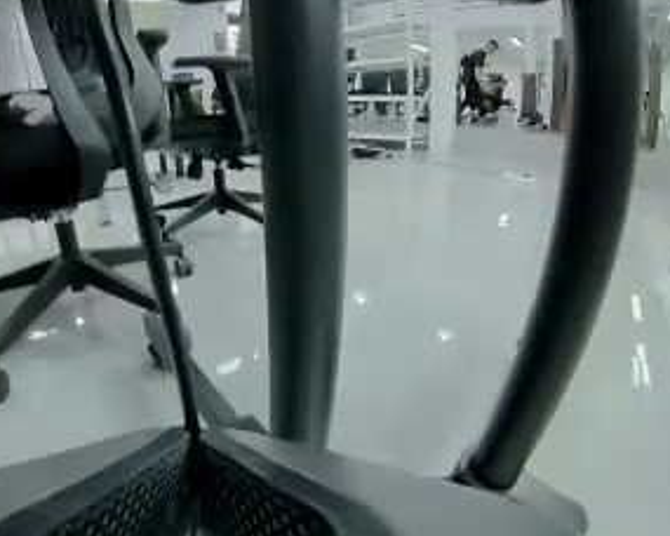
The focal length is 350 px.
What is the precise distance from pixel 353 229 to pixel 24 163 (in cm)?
119.9

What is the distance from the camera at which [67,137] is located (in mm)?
409

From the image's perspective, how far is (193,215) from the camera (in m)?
1.25

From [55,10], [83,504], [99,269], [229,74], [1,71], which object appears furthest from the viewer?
[229,74]

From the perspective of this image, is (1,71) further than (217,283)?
No

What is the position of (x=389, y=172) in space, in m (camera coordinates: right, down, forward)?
(0.397, -0.658, 2.584)

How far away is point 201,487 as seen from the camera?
9.6cm

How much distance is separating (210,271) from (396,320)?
0.55 meters

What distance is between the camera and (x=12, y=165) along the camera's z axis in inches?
14.58

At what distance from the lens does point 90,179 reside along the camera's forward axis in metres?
0.47

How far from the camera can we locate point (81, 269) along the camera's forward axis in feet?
2.23

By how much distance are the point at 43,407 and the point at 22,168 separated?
42.5 cm

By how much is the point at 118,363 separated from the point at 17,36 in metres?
0.62

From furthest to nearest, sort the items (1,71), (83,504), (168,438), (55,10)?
(55,10)
(1,71)
(168,438)
(83,504)

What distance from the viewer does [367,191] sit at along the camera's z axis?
2.03m

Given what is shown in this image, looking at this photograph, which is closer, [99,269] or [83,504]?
[83,504]

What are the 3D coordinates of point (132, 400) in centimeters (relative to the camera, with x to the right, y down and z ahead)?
(-33.1, 23.9, 52.9)

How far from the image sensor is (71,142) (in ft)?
1.35

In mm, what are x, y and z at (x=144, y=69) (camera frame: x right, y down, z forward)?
(-309, -356, 510)

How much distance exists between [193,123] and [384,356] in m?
0.86

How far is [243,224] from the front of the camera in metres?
1.45

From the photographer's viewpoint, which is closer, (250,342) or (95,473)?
(95,473)

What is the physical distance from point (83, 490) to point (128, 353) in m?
0.70
